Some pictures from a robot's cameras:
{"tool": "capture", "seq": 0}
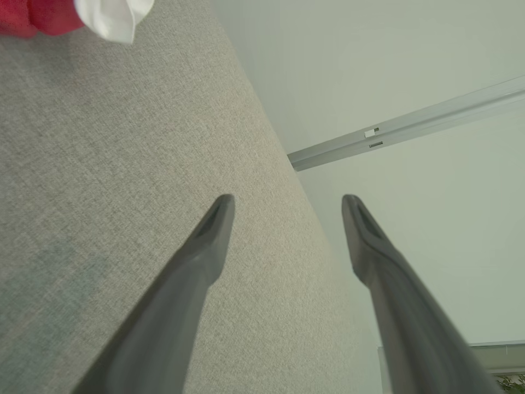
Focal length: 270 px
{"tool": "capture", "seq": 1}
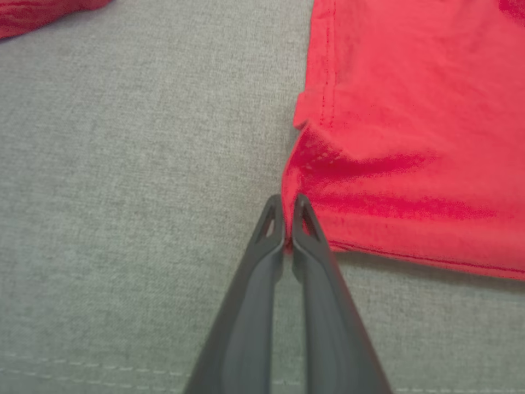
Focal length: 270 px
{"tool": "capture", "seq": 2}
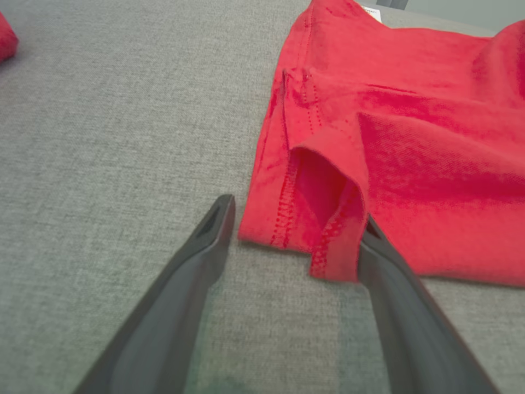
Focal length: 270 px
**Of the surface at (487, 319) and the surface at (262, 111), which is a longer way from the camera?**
The surface at (262, 111).

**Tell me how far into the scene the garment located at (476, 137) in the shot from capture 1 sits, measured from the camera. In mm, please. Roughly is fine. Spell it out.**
One hundred forty millimetres.

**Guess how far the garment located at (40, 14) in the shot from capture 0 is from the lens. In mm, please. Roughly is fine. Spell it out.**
One hundred twenty millimetres.

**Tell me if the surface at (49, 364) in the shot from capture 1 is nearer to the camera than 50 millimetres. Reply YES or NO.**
NO.

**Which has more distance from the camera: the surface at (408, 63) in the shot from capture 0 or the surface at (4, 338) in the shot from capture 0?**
The surface at (408, 63) in the shot from capture 0.

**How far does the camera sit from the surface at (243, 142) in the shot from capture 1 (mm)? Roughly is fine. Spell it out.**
One hundred twenty-eight millimetres.

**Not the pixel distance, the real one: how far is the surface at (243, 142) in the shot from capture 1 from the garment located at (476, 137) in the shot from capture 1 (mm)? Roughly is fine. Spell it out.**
One hundred thirty millimetres.

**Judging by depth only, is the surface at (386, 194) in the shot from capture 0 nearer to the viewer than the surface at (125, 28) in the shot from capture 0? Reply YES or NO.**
NO.

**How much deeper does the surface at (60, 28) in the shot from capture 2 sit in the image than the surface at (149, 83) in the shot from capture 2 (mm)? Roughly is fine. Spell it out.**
Twenty-eight millimetres.

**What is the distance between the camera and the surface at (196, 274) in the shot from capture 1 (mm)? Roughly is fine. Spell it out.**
One hundred six millimetres.

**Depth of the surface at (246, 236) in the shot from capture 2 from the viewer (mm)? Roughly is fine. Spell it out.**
Ninety-nine millimetres.

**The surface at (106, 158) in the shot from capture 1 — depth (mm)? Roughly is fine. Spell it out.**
One hundred twenty-two millimetres.

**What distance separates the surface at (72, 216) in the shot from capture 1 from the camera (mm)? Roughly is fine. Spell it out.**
One hundred twelve millimetres.

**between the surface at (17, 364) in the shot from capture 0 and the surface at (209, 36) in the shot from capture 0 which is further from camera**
The surface at (209, 36) in the shot from capture 0.

